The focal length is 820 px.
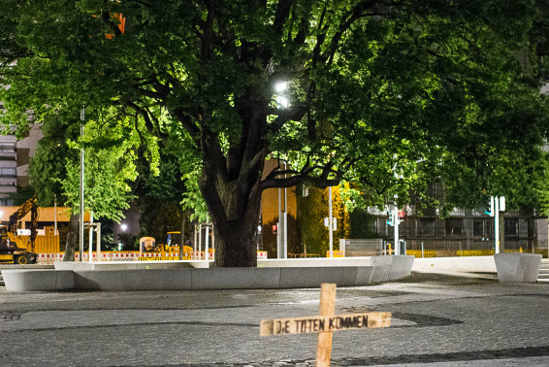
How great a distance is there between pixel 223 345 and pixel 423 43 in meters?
13.3

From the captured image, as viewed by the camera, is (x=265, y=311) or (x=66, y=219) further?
(x=66, y=219)

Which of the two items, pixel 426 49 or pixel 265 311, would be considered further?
pixel 426 49

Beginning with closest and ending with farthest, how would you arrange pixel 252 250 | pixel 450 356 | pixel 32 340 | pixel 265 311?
pixel 450 356 → pixel 32 340 → pixel 265 311 → pixel 252 250

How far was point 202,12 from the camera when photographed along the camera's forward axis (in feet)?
77.5

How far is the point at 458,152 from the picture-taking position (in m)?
22.2

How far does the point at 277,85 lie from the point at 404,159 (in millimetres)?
5052

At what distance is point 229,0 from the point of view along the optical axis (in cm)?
2198

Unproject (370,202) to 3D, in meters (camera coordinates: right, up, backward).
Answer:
(3.21, -0.65, -27.70)

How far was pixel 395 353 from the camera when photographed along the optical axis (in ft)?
34.7

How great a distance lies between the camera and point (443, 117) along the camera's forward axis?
21.3 metres

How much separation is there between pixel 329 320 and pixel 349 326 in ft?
0.59

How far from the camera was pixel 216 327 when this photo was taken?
542 inches

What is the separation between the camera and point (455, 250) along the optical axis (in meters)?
61.5

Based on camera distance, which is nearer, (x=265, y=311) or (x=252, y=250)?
(x=265, y=311)

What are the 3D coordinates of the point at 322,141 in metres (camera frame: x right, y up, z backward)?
(1.37, 1.20, -23.71)

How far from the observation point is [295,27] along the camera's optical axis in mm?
24069

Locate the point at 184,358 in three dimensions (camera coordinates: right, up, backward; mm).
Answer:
(-1134, -2211, -10187)

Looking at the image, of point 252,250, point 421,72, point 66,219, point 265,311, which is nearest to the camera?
point 265,311

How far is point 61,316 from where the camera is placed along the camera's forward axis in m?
16.2

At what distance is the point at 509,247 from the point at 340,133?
1909 inches

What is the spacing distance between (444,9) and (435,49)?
5007mm

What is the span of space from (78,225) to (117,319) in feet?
116
